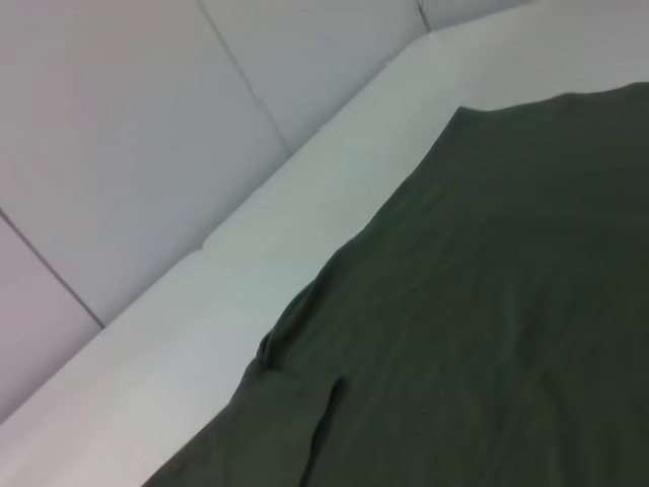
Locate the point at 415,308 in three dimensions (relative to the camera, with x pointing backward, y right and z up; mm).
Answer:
(-492, 68, -50)

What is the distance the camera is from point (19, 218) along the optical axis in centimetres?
74.3

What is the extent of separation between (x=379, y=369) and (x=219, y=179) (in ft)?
1.72

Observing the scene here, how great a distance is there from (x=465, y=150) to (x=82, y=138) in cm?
47.1

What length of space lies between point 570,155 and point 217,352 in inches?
14.89

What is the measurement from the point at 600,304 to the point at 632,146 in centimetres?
18.6

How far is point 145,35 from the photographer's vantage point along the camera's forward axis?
31.74 inches

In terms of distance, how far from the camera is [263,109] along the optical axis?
3.057ft

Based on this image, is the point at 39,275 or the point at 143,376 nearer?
the point at 143,376

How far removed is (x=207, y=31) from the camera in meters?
0.86

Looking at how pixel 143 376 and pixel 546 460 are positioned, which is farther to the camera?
pixel 143 376

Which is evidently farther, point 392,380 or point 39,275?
point 39,275

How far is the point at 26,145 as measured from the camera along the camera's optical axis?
73.8cm

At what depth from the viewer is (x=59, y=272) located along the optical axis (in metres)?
0.78

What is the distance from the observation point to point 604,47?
0.69 meters

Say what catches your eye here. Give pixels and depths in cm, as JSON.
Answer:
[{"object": "pale panelled wall", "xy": [122, 153], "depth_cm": 80.9}]

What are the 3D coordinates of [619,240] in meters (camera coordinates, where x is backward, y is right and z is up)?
(-0.436, 0.203, 0.004)

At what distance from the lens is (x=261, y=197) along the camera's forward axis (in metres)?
0.89
